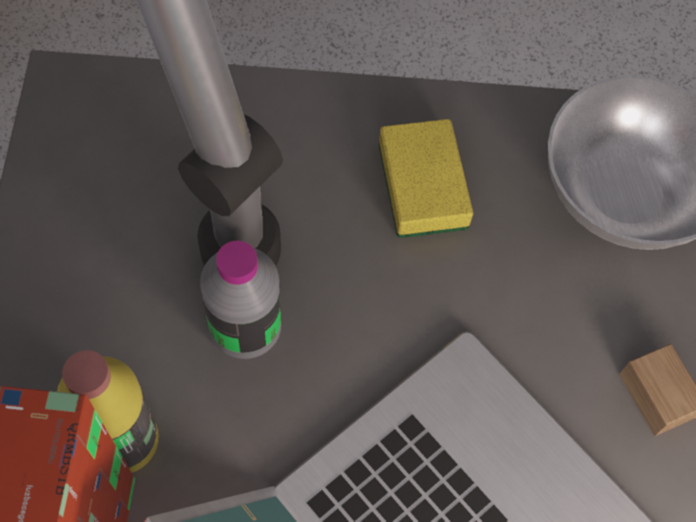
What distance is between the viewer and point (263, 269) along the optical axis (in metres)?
0.80

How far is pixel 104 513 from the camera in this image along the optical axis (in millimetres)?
736

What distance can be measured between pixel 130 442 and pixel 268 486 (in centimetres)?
12.2

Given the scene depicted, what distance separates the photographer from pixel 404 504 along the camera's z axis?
0.82 meters

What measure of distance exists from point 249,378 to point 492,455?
20.7cm

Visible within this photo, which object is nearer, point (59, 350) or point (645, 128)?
point (59, 350)

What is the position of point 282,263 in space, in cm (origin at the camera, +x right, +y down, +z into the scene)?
(-5.7, 0.2, 92.2)

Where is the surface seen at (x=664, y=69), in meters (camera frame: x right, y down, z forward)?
(0.619, -0.376, 2.075)

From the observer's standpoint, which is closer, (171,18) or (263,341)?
(171,18)

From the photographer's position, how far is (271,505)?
794mm

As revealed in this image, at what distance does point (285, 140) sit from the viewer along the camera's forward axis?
3.202ft

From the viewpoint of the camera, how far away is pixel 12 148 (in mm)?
961

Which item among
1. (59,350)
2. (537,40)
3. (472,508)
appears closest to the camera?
(472,508)

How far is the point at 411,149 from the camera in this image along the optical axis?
0.94 m

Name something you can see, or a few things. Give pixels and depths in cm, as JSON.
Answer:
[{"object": "bottle", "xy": [114, 403], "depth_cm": 72.7}, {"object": "sponge", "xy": [424, 178], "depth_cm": 93.1}, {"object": "bowl", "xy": [628, 161], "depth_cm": 97.6}, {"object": "block", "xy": [661, 389], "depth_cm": 85.0}]

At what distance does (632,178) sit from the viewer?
968 millimetres

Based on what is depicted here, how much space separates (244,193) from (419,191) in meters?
0.20

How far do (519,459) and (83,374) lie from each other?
1.153ft
